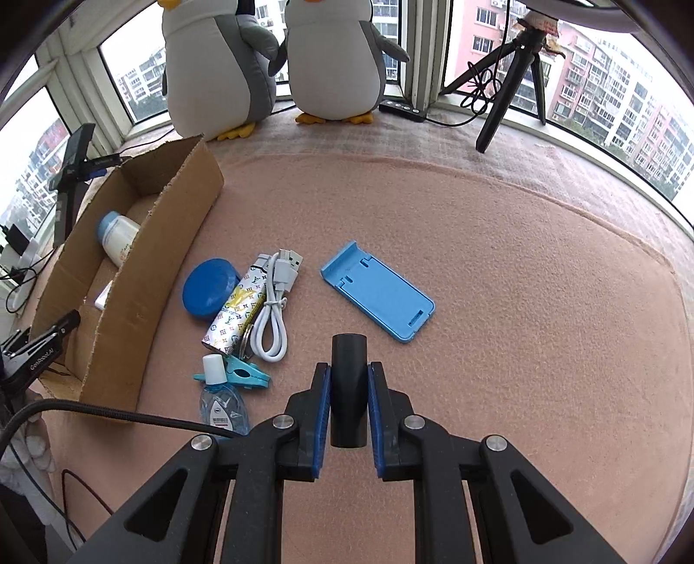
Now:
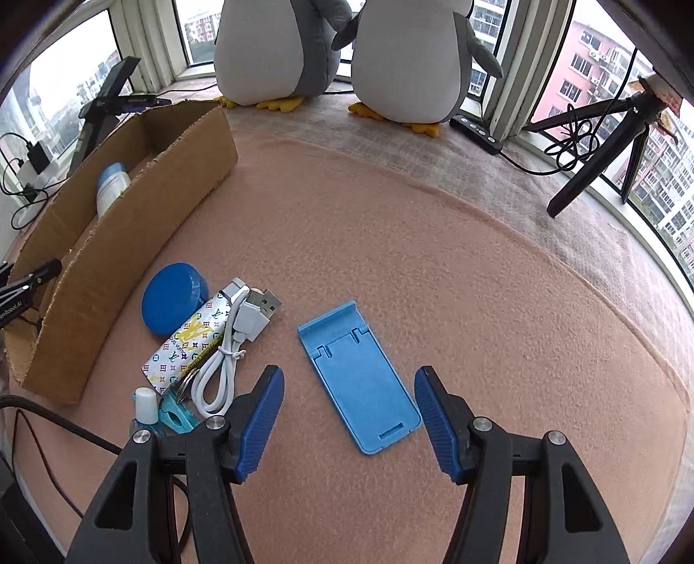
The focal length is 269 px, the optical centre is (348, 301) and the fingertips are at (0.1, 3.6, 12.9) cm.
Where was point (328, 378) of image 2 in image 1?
[356, 296]
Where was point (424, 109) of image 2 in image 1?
[357, 103]
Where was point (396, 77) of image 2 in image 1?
[327, 84]
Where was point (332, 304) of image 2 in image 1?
[339, 250]
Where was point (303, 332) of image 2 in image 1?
[325, 272]
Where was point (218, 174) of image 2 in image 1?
[213, 193]
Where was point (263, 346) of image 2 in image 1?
[298, 294]
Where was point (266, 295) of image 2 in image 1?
[291, 253]
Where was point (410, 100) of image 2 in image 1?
[344, 99]
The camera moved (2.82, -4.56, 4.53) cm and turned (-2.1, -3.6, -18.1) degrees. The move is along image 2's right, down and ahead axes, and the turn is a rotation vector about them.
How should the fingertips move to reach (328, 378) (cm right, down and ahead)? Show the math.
Same point in image 1: (356, 296)
Lens distortion: small
Without the rotation = (356, 296) rotated by (2.1, 3.6, 18.1) degrees = (375, 292)
Parallax in y = 292 - 378 = -86 px
Pixels from centre = 292 - 301 = -9 px
Depth = (focal length * move down - pixels from centre * move ahead) / parallax = (269 * (-4.56) - (-9) * 4.53) / (-86) = (-1226.64 - (-40.77)) / (-86) = -1185.87 / (-86) = 13.8 cm
Right of the camera ~ -1.1 cm
Down from the camera ~ 4.1 cm
Offset = (right, down, depth) - fingertips = (-1.1, 4.1, 13.8) - (0.1, 3.6, 12.9) = (-1.2, 0.5, 0.9) cm
Between the fingers? maybe
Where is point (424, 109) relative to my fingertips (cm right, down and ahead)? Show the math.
Same point in image 1: (357, 103)
Lens distortion: too large to triangulate
Depth ~ 20.8 cm
Right of the camera ~ 7.5 cm
Down from the camera ~ -19.0 cm
Offset = (right, down, depth) - fingertips = (7.5, -19.0, 20.8) - (0.1, 3.6, 12.9) = (7.4, -22.6, 7.9) cm
Between the fingers? no
